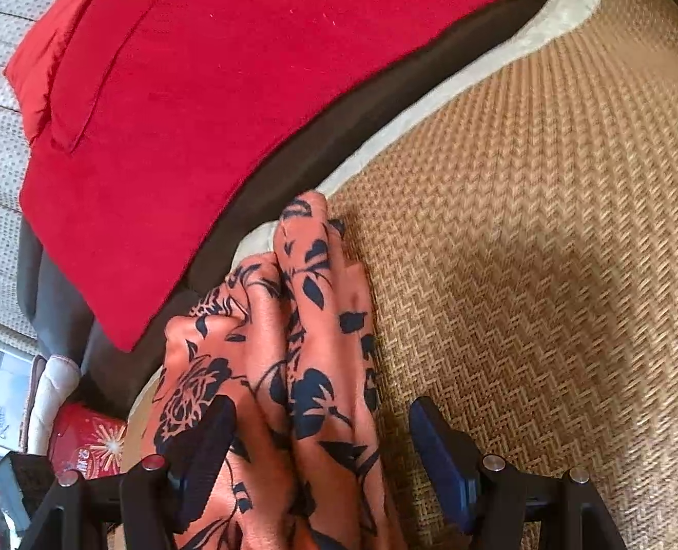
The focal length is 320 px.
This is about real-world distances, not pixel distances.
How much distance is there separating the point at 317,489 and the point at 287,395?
0.146 feet

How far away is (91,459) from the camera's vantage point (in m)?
0.484

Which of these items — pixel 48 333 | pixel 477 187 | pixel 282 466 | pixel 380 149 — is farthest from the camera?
pixel 48 333

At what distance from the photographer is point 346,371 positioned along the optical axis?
0.126 meters

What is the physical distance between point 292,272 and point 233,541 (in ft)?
0.457

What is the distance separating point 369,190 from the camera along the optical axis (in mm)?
249

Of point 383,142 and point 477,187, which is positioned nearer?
point 477,187

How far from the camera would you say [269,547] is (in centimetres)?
8.0

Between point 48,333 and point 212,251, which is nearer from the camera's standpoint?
point 212,251

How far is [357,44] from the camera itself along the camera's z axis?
274 mm

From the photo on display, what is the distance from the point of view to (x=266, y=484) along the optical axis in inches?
3.83

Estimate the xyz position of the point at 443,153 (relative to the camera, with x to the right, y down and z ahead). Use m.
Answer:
(0.074, -0.087, 0.203)

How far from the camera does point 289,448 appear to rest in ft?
0.362

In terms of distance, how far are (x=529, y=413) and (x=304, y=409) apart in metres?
0.091

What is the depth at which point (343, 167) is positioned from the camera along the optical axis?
305 mm

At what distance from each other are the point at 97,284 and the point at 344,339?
22.93 inches

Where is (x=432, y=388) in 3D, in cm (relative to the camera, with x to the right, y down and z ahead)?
(4.4, 5.1, 13.4)

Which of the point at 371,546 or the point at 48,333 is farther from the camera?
the point at 48,333

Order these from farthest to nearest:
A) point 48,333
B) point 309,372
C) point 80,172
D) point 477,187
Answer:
point 48,333 > point 80,172 > point 477,187 > point 309,372

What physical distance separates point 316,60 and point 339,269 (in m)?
0.267

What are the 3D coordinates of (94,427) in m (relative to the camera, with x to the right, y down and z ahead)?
(-0.612, 0.365, 0.542)

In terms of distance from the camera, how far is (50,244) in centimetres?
47.3

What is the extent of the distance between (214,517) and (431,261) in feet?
0.588
